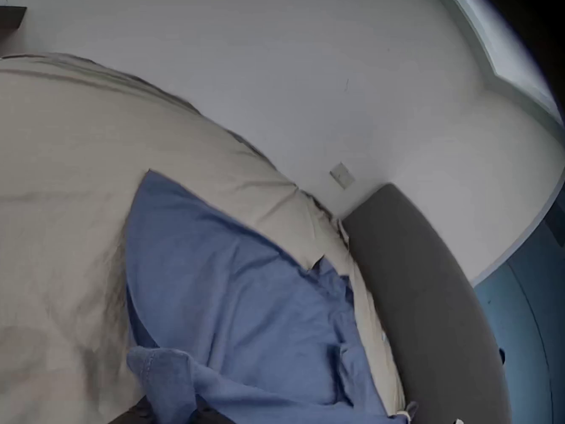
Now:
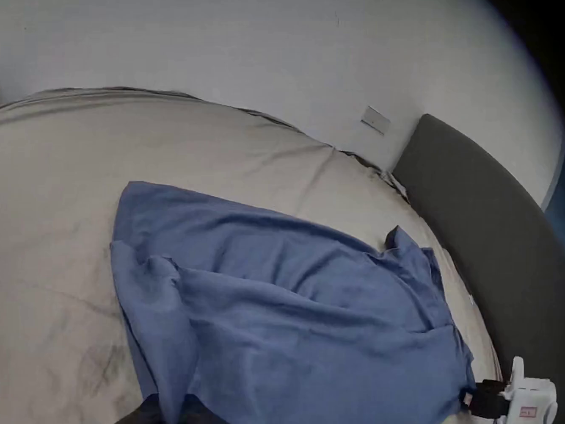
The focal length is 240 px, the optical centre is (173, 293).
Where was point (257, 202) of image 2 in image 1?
[229, 214]
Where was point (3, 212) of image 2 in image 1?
[47, 159]
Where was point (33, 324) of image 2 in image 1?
[82, 250]
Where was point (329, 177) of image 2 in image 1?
[285, 210]
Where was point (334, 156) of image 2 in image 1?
[295, 195]
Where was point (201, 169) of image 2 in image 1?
[195, 177]
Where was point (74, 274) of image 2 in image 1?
[111, 225]
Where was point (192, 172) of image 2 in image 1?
[189, 178]
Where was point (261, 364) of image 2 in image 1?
[224, 310]
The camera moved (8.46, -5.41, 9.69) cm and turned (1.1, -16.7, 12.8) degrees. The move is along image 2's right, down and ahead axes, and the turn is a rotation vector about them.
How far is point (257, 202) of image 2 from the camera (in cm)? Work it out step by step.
Same point in image 1: (229, 214)
Lens distortion: too large to triangulate
Depth by eye: about 34.1 cm
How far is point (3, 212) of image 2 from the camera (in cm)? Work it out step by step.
Same point in image 1: (47, 159)
Lens distortion: too large to triangulate
Depth by eye: about 25.1 cm
